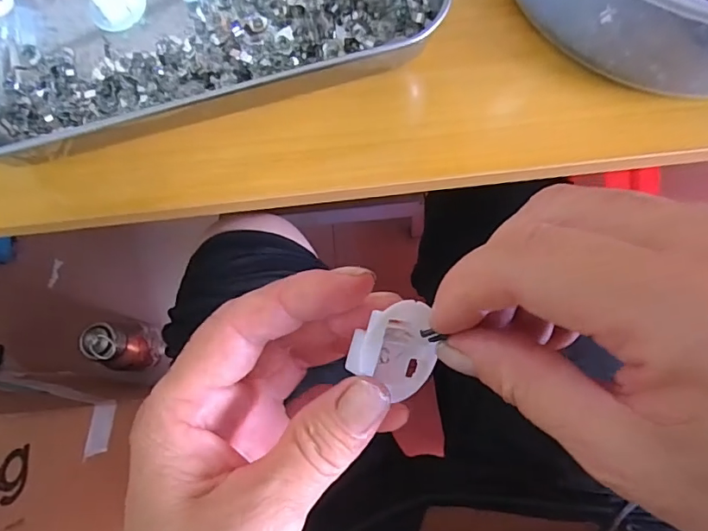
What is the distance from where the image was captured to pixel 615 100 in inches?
10.92

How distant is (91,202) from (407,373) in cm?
23.3

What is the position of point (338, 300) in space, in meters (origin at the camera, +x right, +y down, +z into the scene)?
(-0.005, 0.011, 0.146)

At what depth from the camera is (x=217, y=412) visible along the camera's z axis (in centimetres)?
15.2

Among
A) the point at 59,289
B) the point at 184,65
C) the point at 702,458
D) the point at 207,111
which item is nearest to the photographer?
the point at 702,458

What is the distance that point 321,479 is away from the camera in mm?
138

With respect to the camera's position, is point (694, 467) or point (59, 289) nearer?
point (694, 467)

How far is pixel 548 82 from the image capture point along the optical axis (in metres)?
0.286

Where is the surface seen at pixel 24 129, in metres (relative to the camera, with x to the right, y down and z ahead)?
(-0.178, -0.072, 0.274)

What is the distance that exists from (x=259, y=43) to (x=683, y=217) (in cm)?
22.9

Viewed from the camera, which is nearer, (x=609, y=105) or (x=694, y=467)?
(x=694, y=467)

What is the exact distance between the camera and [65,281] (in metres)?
0.805

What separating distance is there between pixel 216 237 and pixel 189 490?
26.0 cm

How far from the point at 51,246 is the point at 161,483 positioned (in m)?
0.809

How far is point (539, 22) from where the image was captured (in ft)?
0.879

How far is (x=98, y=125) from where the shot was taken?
0.236 m

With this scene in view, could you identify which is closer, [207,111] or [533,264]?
[533,264]

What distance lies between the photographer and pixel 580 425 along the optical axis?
4.90 inches

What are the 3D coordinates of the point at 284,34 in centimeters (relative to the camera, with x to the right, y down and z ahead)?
(-3.7, -12.1, 27.4)

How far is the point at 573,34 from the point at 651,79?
4.4cm

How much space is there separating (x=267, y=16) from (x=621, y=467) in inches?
10.42

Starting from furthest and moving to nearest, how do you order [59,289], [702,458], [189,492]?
[59,289]
[189,492]
[702,458]

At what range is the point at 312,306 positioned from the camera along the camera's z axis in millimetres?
146
